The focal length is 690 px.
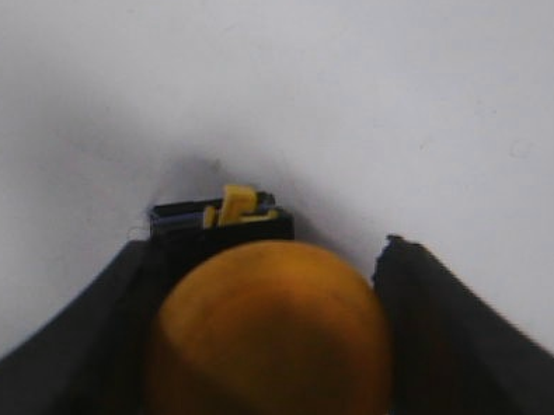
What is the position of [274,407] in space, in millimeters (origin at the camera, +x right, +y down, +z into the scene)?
(0, 29, 104)

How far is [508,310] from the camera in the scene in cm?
19.8

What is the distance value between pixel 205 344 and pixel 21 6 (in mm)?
102

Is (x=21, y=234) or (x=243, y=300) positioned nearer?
(x=243, y=300)

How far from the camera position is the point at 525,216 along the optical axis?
19.5cm

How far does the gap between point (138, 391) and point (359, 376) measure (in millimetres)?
33

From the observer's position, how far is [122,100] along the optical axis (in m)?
0.167

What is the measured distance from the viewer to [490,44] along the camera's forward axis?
0.611ft

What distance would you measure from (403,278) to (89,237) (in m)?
0.087

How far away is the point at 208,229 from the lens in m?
0.143

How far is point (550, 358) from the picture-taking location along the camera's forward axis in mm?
87

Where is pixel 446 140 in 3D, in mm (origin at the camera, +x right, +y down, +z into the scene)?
(46, -18, 187)

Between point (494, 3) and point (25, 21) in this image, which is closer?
point (25, 21)

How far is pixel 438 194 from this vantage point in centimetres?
18.9

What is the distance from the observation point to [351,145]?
0.596 ft

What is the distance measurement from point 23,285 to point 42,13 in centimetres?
6.5

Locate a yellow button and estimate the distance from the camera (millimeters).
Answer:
(269,366), 103 millimeters

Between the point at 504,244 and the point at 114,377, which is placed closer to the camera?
the point at 114,377
